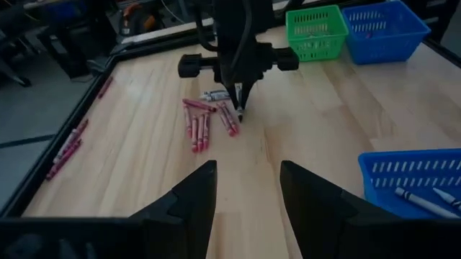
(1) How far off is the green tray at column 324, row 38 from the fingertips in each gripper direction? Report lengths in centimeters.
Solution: Right by 16.2 cm, up by 7.1 cm, forward by 37.2 cm.
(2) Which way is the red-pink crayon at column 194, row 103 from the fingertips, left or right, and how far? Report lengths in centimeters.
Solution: Left by 8.4 cm.
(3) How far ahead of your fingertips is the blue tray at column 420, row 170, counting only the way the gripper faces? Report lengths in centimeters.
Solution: Around 11.8 cm.
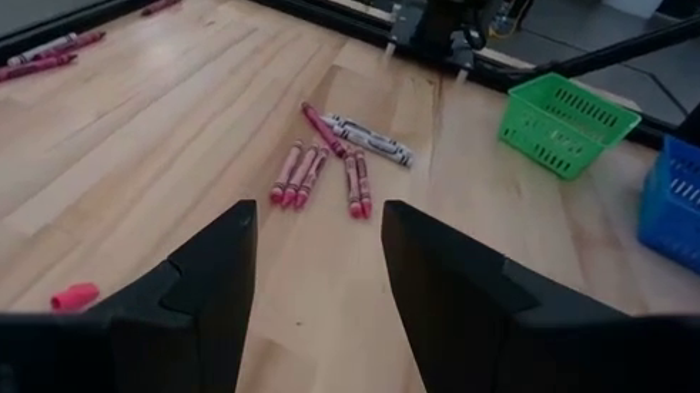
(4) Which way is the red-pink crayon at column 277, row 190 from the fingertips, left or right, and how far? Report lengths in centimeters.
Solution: Left by 1.7 cm.
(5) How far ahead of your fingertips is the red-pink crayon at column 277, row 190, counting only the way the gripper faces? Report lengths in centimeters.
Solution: Around 22.3 cm.
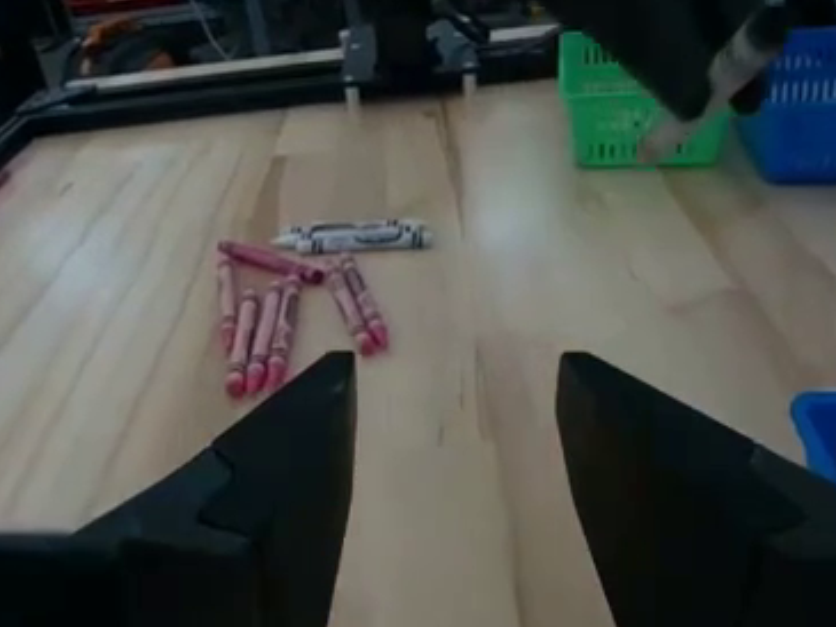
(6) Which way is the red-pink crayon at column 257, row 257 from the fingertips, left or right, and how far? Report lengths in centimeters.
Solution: Left by 9.9 cm.
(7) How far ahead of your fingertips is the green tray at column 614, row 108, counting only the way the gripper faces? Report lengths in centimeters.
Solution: Around 38.3 cm.
